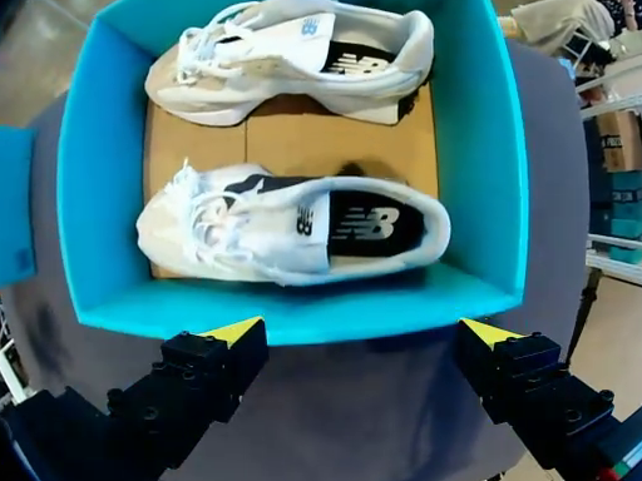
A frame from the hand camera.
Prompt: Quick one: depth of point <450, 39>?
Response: 175 millimeters

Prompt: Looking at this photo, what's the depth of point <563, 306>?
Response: 294 millimeters

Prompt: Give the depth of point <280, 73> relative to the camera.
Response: 171 millimeters

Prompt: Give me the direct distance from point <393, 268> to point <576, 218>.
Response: 369 millimeters

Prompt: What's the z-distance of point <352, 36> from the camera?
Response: 194 millimeters

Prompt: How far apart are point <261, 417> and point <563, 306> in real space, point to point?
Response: 519 millimeters

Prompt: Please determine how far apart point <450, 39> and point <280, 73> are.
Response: 166 millimeters

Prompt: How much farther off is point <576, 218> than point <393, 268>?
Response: 97 millimeters

